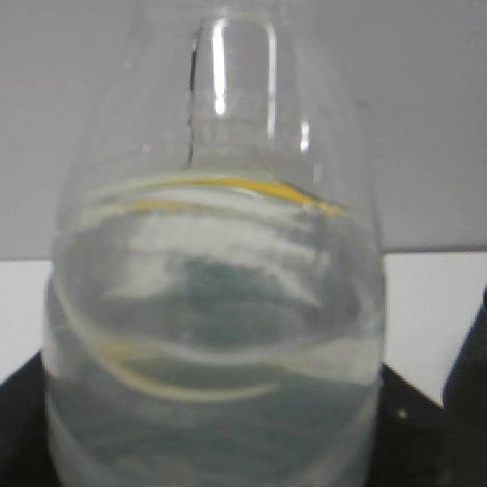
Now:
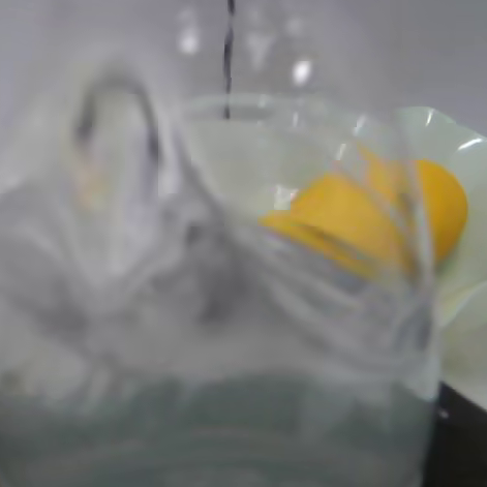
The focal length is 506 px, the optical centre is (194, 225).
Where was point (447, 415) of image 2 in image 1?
on the gripper
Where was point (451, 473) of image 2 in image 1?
on the gripper
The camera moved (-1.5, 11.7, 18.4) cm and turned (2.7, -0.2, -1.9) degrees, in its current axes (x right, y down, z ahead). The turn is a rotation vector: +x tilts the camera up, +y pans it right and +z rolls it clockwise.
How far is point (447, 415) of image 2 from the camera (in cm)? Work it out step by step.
In image 1: it moves with the camera, so can't triangulate
Depth by eye ≈ 8.0 cm
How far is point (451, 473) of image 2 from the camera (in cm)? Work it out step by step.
In image 1: it moves with the camera, so can't triangulate
Depth by eye ≈ 7.0 cm
